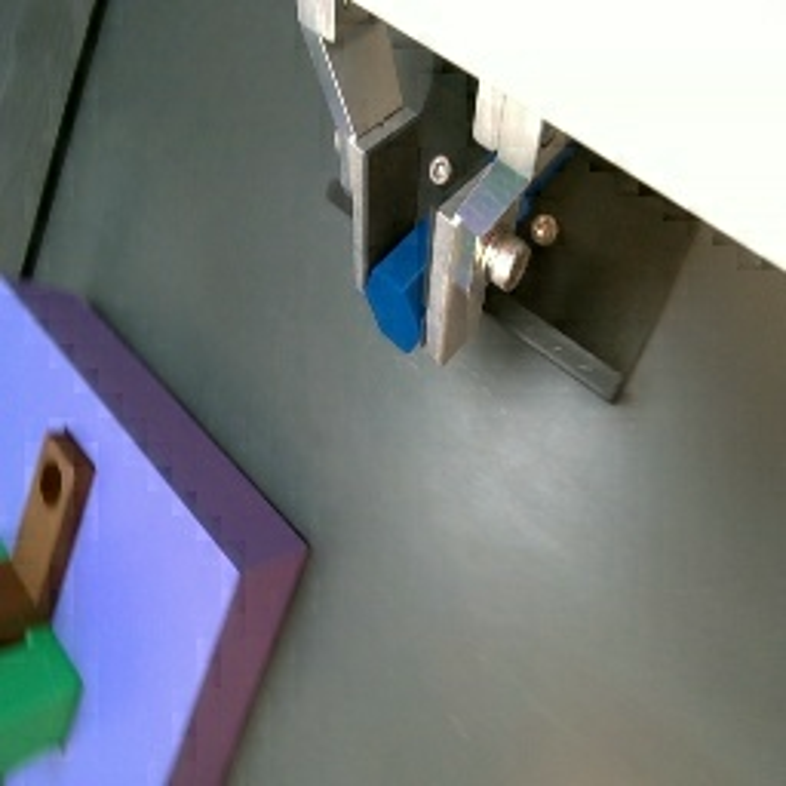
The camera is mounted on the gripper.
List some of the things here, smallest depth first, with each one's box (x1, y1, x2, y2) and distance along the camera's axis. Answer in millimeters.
1. purple board: [0, 279, 307, 786]; 213 mm
2. green block: [0, 626, 83, 777]; 230 mm
3. brown plastic part: [12, 433, 95, 620]; 255 mm

